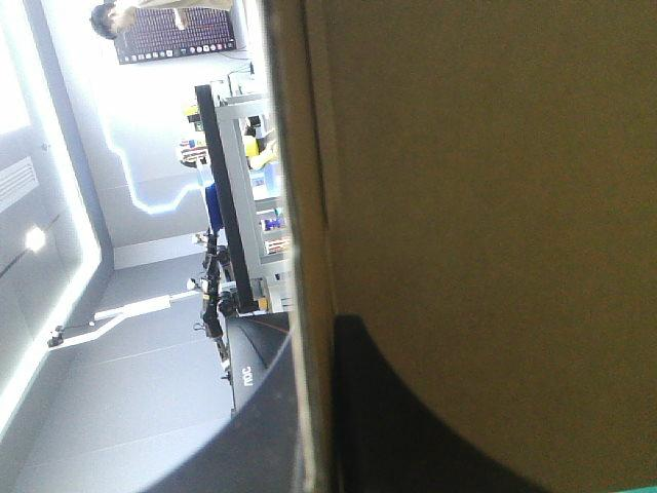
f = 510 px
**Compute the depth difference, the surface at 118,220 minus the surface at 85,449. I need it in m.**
It's 2.10 m deeper.

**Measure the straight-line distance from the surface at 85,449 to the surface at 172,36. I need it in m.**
Roughly 3.91 m in a straight line.

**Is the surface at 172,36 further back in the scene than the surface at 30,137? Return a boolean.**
True

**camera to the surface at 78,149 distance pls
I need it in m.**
Approximately 4.87 m.

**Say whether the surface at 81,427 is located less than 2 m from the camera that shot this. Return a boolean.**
False

